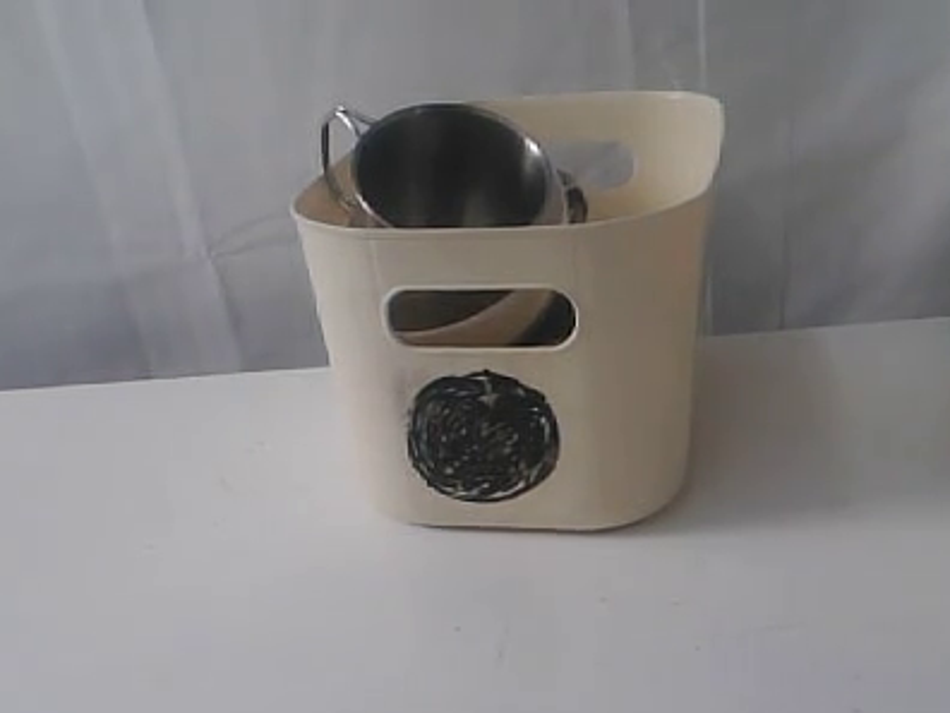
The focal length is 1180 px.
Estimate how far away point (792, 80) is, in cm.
70.9
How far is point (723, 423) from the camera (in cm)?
60.9
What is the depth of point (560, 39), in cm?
70.1
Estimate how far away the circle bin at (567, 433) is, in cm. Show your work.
True span ≈ 15.6 cm
Opposite edges: (320, 312), (696, 312)
Span in pixels = 696 − 320 = 376 px
Depth = focal length × true span ÷ span in pixels = 1180 × 15.6 ÷ 376 = 49.0 cm
